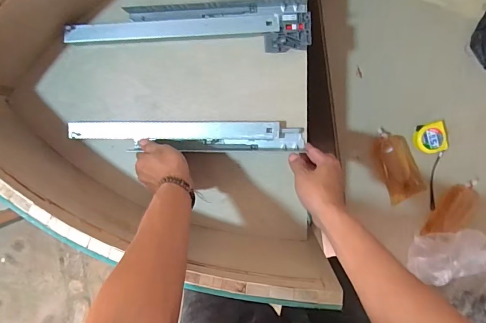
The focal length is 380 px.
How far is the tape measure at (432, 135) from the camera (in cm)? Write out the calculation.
Endpoints: (412, 137), (448, 137)
True size: about 8.2 cm
Size in the image = 448 - 412 = 36 px
Distance = focal length * true size / size in the image = 380 * 8.2 / 36 = 86.6 cm
